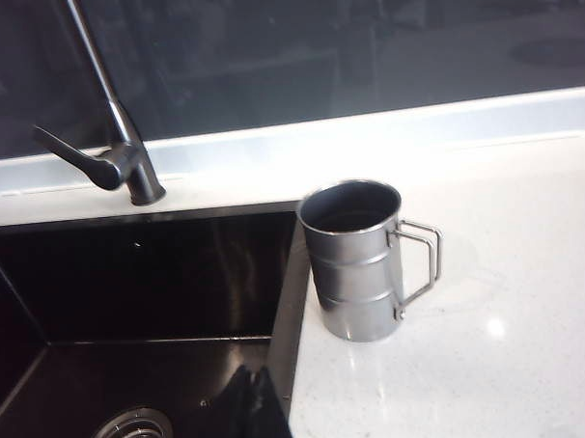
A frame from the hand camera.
Q: Tell me the distance from the viewpoint to point (x=361, y=119). Answer in inches. Digits only.
A: 23.2
Q: Could you work out the distance between point (x=361, y=119) and point (x=256, y=241)? Answer in inches. Digits only.
A: 8.6
Q: Q: distance between point (x=216, y=368) and point (x=25, y=11)? Answer in inches. Digits only.
A: 21.0
Q: depth from camera for point (x=515, y=133)
Answer in inches. Digits only.
A: 22.2
